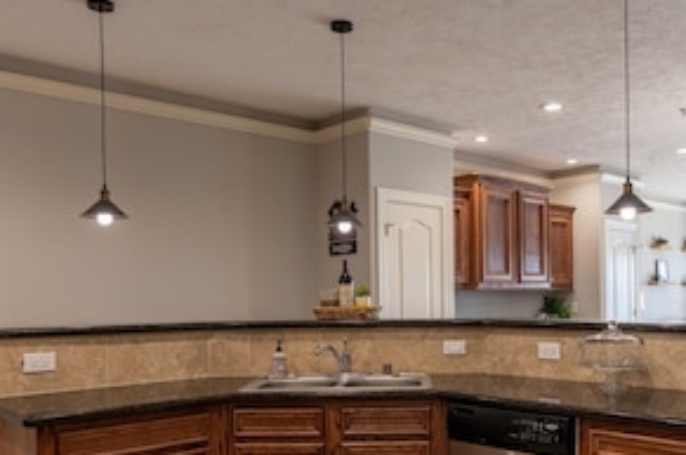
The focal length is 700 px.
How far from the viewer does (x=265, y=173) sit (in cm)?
565

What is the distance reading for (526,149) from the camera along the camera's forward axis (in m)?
6.82

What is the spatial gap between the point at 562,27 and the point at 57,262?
3344 mm

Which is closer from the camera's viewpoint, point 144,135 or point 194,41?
point 194,41

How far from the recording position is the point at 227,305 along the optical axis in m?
5.36

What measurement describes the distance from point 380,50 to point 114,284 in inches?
91.3

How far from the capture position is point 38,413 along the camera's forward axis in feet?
8.88

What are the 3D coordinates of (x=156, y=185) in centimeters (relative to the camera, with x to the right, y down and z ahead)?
(-124, -27, 514)

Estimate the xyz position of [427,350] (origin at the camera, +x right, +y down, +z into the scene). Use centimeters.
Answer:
(45, 65, 363)

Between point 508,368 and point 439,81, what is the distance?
214 cm

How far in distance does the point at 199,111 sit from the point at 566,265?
14.3ft

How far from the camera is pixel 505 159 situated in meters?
7.28

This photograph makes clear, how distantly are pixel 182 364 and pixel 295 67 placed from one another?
2000 millimetres

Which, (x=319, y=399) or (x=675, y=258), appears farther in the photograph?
(x=675, y=258)

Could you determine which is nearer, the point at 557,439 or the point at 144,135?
the point at 557,439

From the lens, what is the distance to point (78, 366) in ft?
10.9

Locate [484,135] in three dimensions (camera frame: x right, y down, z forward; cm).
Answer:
(128, -80, 628)

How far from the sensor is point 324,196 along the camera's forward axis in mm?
5822

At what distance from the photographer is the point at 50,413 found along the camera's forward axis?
270cm

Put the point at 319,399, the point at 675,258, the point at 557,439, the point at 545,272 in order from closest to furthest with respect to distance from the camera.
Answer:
the point at 557,439, the point at 319,399, the point at 545,272, the point at 675,258

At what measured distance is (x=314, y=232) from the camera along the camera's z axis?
5.83 m

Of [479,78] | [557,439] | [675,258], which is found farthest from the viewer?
[675,258]

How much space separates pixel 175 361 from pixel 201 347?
0.15 meters
